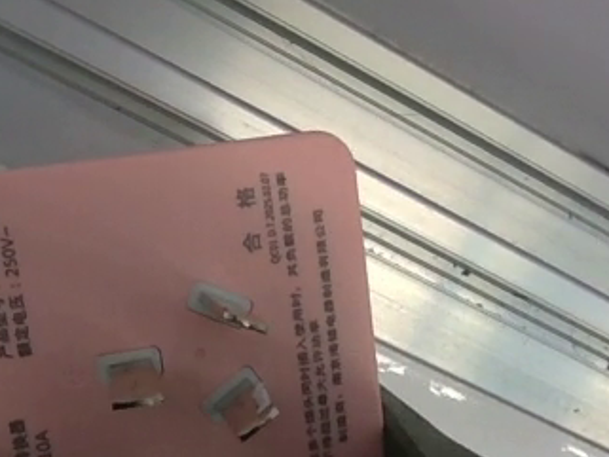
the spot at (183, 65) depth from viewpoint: 202 millimetres
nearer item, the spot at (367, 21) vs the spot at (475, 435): The spot at (475, 435)
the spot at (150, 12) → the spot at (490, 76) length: 99 millimetres
